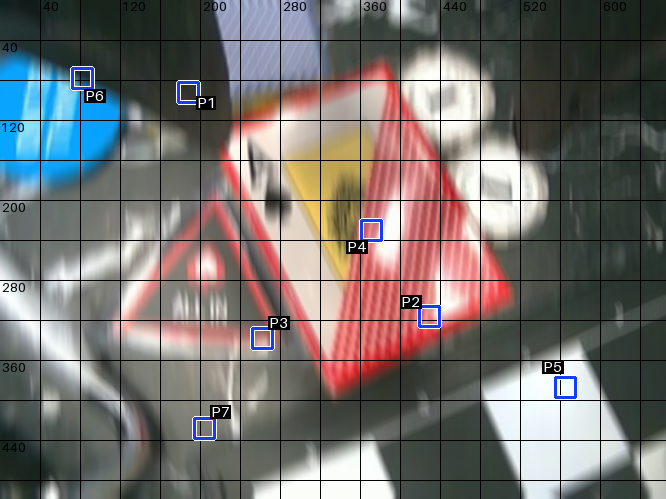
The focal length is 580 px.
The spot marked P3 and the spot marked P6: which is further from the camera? Looks like the spot marked P3.
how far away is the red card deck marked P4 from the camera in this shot Roughly 0.183 m.
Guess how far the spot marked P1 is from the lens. About 0.112 m from the camera.
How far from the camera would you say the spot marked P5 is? 0.175 m from the camera.
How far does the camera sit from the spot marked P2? Approximately 0.177 m.
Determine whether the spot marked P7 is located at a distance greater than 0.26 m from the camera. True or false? False
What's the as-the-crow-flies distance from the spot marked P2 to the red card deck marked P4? About 0.033 m, straight-line.
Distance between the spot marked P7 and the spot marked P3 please Straight line: 0.034 m.
